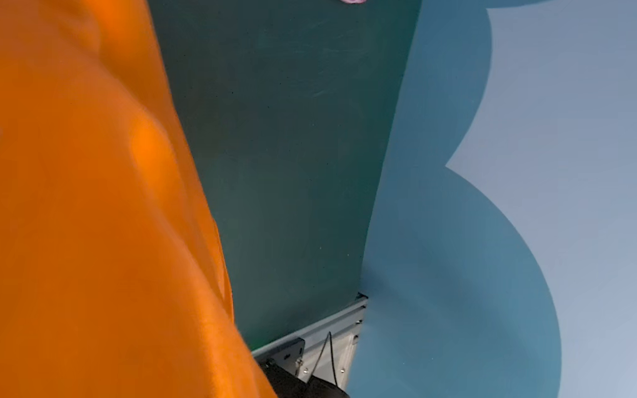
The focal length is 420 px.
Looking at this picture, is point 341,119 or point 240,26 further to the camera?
point 341,119

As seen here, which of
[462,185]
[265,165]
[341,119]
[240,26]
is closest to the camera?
[240,26]

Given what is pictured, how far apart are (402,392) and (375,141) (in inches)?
16.82

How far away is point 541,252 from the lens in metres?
0.645

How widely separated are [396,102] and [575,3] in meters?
0.248

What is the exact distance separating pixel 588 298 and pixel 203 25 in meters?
0.601

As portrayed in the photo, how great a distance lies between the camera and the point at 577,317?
628mm

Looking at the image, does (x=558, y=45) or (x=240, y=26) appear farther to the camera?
(x=558, y=45)

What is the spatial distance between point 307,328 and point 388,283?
185 millimetres

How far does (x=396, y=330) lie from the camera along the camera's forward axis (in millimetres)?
766

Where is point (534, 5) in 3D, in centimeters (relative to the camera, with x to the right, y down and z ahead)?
(28.9, -24.4, 62.9)

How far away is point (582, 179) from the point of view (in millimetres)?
615

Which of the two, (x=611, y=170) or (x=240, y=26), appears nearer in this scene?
(x=240, y=26)

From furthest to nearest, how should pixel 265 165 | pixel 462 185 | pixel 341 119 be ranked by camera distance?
pixel 462 185
pixel 341 119
pixel 265 165

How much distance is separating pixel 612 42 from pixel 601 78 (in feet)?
0.136

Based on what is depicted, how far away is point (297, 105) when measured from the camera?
19.07 inches

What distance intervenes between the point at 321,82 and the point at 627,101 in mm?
394

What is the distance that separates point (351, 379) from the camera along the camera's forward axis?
2.693 ft

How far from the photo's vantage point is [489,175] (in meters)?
0.671

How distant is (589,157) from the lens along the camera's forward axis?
0.611 meters

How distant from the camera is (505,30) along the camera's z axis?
0.647 m

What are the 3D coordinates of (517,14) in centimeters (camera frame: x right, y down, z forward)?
(27.1, -23.8, 63.9)

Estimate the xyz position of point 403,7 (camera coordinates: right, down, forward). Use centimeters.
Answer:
(11.5, -25.2, 63.4)
